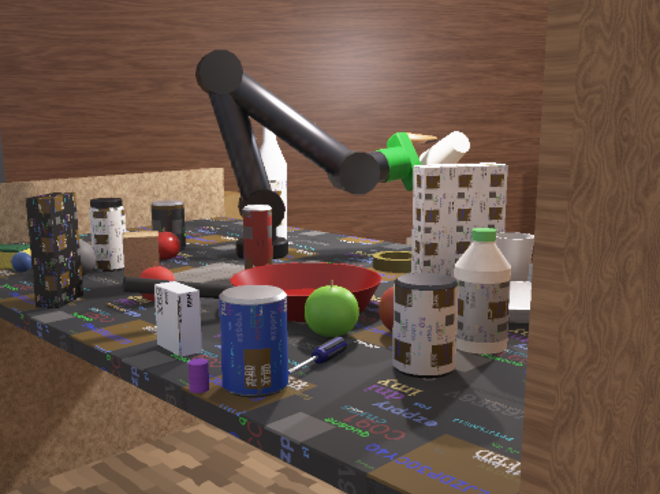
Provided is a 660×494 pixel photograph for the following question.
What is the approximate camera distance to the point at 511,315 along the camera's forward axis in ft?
3.320

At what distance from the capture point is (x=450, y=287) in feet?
2.672

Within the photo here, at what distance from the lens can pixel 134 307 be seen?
3.722 ft

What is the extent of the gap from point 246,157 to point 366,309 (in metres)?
0.511

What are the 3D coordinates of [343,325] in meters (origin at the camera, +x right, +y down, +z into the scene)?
(0.018, 0.105, 0.955)

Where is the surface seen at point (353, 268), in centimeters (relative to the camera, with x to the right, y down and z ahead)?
(3.9, 3.7, 122.1)

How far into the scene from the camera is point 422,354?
819 mm

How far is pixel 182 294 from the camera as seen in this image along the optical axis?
0.886 m

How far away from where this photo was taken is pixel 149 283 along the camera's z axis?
101.5 centimetres

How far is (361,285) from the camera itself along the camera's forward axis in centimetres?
118.9

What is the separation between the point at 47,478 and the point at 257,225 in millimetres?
1069

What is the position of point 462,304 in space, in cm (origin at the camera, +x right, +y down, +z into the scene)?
(16.7, 7.4, 91.6)

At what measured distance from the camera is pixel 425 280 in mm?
834

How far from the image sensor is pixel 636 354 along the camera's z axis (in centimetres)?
54.8
